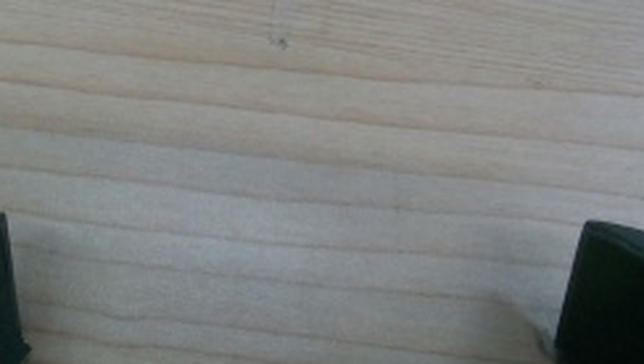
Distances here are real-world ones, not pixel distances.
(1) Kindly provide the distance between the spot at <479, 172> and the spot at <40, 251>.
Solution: About 8.5 cm.
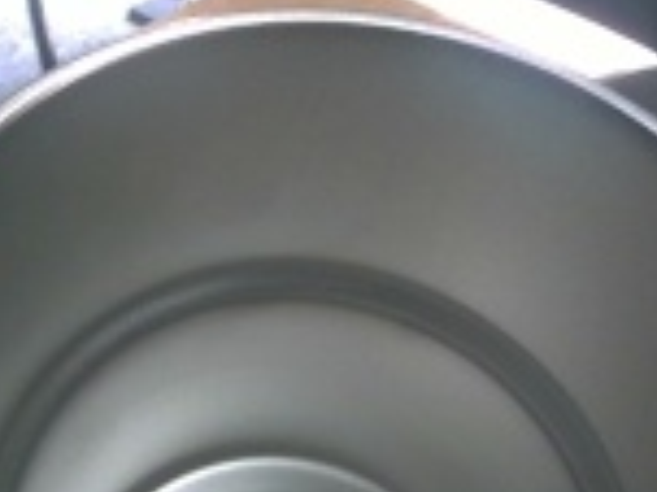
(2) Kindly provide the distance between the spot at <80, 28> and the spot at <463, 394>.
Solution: About 153.8 cm.
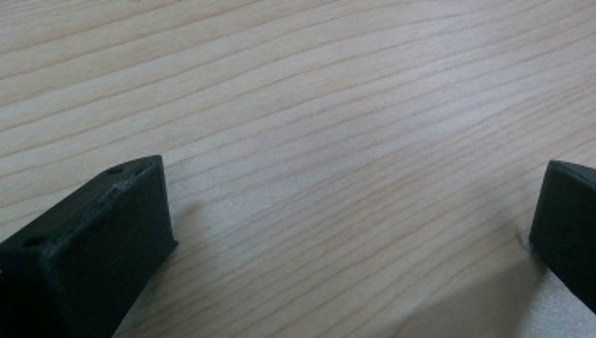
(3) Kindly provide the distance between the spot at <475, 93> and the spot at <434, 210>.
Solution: About 4.2 cm.
